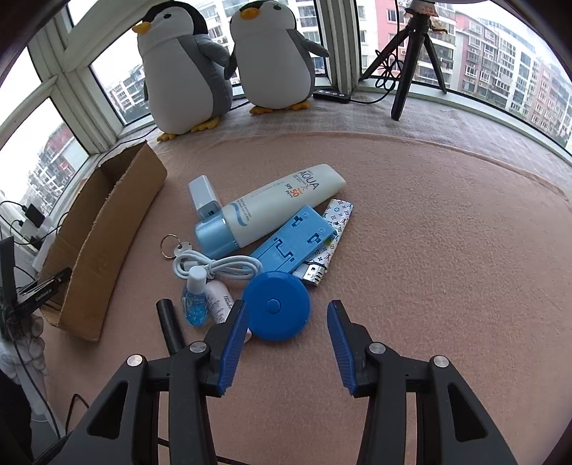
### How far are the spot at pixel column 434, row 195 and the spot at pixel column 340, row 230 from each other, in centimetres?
That's roughly 11.7 cm.

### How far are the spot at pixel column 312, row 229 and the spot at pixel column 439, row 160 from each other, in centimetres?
That's roughly 19.9 cm.

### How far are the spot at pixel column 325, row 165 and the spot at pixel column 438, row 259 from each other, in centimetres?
That's roughly 13.9 cm.

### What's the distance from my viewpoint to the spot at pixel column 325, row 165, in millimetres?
That's 208 mm.

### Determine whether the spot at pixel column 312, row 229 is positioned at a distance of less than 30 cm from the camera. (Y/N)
Y

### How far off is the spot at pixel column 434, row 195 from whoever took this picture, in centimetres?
That's 18.7 cm.

